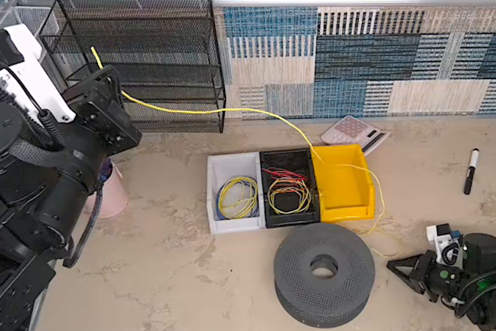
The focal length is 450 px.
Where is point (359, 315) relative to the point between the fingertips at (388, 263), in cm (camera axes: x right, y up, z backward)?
-6.8, -9.4, 4.0
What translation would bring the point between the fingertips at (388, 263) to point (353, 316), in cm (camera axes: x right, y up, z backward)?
-7.9, -9.5, 4.3
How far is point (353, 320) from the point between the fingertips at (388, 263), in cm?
13.7
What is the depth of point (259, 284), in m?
0.930
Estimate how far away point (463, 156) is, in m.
1.160
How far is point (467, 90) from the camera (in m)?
1.222
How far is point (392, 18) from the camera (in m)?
1.057
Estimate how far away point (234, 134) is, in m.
1.226
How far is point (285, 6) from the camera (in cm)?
101.9
